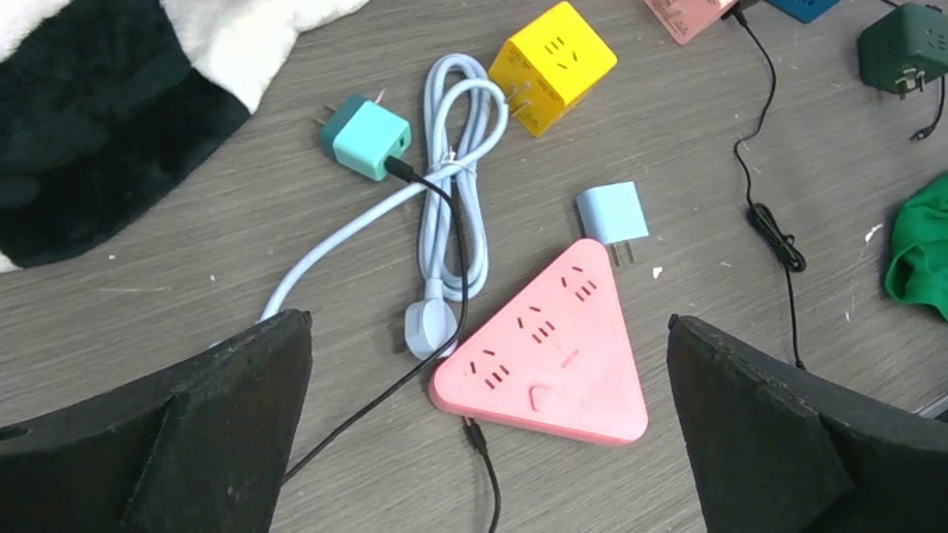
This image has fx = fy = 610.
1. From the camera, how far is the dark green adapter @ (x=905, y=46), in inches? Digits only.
21.3
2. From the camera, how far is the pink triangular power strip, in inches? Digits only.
14.8
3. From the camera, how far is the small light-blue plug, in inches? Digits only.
16.9
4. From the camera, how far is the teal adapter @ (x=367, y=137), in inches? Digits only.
14.9
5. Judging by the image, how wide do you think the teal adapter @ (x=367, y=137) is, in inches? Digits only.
1.9
